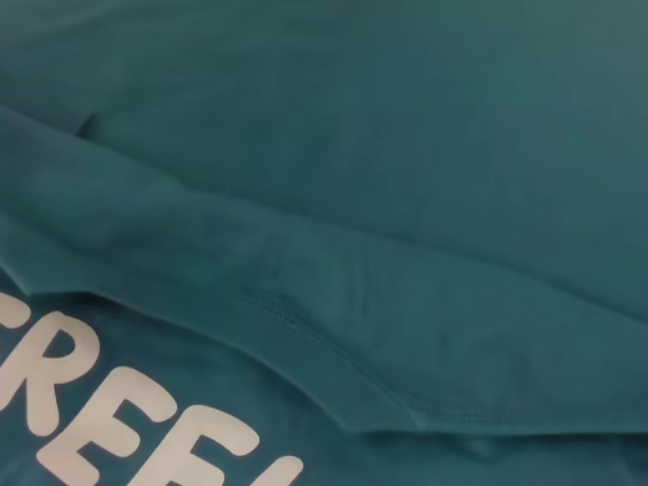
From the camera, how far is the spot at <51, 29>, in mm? around 446mm
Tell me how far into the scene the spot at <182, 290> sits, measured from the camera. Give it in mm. around 334mm
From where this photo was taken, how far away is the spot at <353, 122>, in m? around 0.395m
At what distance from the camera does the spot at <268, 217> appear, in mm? around 341mm
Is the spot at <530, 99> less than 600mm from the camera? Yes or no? yes
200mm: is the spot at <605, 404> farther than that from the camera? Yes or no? yes
